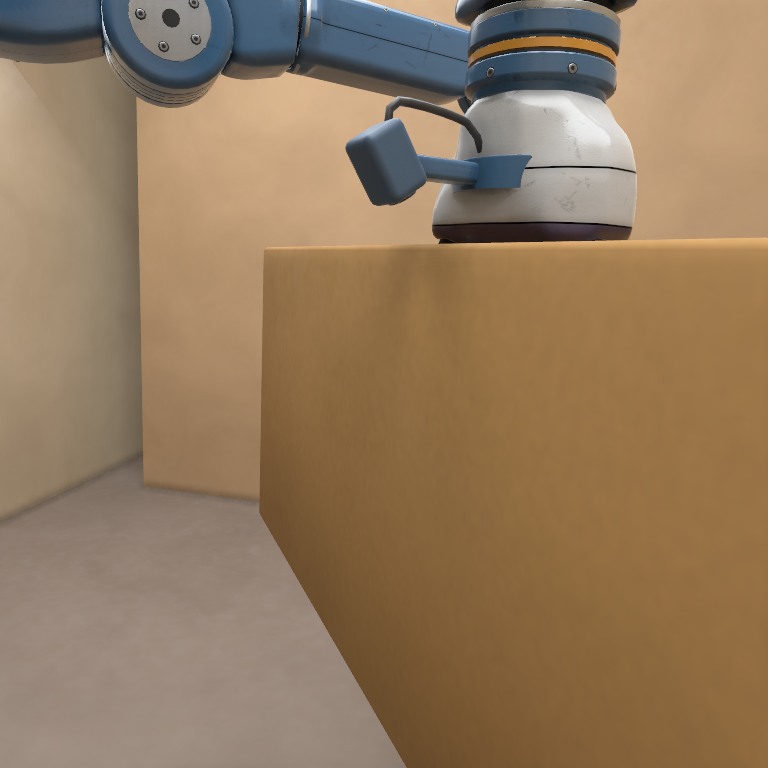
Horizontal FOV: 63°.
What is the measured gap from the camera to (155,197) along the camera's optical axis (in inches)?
94.65

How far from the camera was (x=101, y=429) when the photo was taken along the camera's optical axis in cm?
272.4

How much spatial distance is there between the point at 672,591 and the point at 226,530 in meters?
2.257

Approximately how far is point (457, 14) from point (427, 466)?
18.6cm

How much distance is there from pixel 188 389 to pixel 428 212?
1.167m

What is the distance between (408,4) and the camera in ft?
6.867

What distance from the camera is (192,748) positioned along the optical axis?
49.16 inches

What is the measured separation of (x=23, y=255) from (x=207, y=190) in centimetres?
68.1

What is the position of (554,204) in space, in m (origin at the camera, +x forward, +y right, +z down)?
(0.228, 0.062, -0.065)

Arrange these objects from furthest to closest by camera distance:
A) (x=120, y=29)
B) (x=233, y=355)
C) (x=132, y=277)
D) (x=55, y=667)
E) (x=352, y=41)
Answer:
1. (x=132, y=277)
2. (x=233, y=355)
3. (x=55, y=667)
4. (x=352, y=41)
5. (x=120, y=29)

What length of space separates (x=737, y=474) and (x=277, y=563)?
6.656 ft

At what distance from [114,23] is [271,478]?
0.355 metres

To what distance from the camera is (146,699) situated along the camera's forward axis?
4.523 feet

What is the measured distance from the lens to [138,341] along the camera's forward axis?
9.614 ft

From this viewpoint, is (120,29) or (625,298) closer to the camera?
(625,298)

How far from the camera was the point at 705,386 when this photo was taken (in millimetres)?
127

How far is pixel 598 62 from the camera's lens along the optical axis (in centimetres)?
23.2

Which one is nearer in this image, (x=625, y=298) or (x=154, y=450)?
(x=625, y=298)

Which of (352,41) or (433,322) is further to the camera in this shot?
(352,41)

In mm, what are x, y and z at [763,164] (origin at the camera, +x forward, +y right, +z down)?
(1951, 1177, -681)

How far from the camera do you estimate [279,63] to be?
52.7 centimetres

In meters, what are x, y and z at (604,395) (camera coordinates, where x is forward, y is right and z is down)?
(0.153, 0.054, 0.003)

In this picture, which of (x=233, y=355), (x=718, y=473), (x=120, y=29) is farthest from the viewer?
(x=233, y=355)
